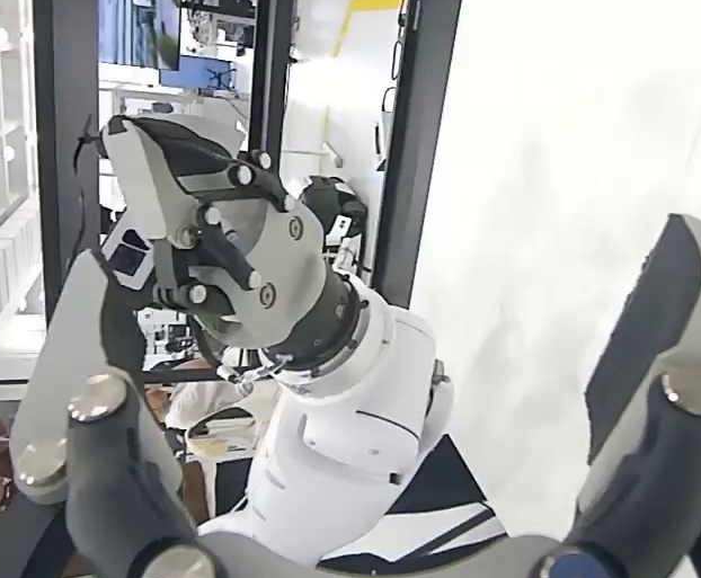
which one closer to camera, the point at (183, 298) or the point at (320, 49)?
The point at (183, 298) sits closer.

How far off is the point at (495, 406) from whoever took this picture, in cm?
The camera is 48.4 cm from the point at (495, 406).

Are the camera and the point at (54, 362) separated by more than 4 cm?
yes

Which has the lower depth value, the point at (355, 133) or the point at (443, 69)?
I'd say the point at (443, 69).

